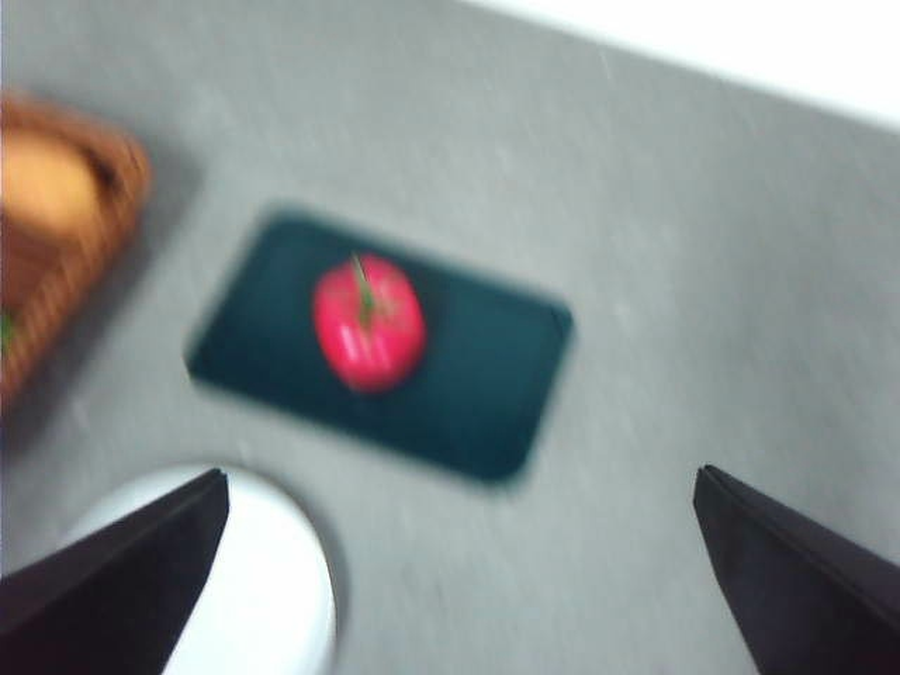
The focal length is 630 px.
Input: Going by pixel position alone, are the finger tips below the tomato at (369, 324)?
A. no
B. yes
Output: B
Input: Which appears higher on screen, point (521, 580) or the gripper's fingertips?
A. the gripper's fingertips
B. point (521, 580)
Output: A
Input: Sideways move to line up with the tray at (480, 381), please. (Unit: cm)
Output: 1.4 centimeters to the right
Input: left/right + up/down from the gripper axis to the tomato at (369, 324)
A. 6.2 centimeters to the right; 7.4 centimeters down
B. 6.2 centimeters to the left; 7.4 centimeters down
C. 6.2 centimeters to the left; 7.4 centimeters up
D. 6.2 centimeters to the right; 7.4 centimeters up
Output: B
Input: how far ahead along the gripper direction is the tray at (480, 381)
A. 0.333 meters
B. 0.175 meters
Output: A
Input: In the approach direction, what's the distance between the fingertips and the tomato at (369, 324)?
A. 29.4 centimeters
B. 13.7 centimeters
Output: A
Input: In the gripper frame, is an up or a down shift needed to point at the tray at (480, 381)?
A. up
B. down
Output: B
